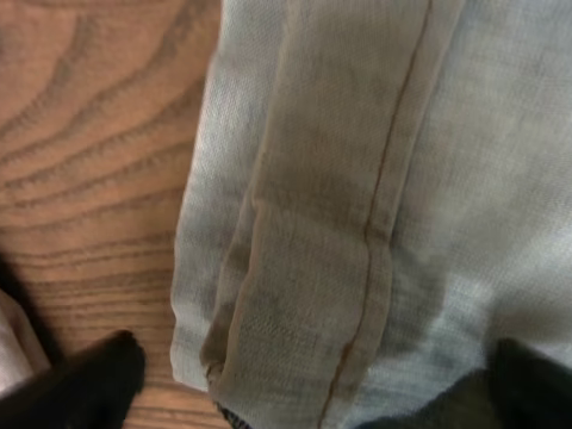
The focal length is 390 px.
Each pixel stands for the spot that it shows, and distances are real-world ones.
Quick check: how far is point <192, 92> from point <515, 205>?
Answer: Approximately 0.084 meters.
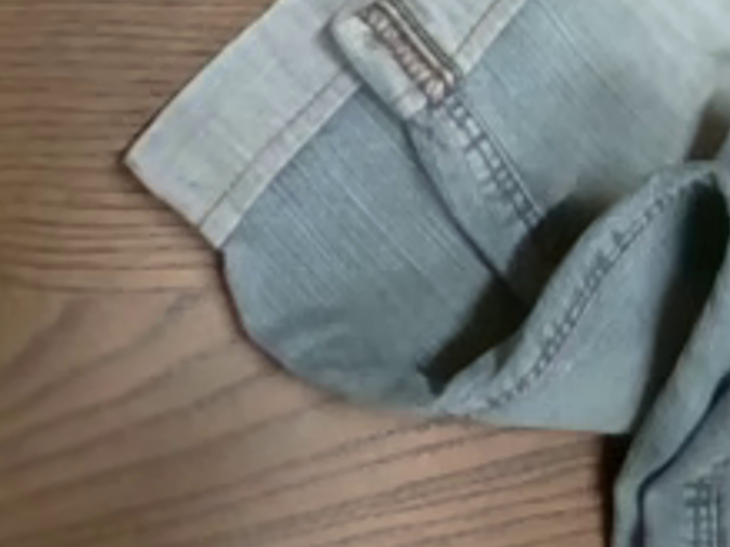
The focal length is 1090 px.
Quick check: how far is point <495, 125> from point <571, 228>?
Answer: Approximately 0.039 meters.
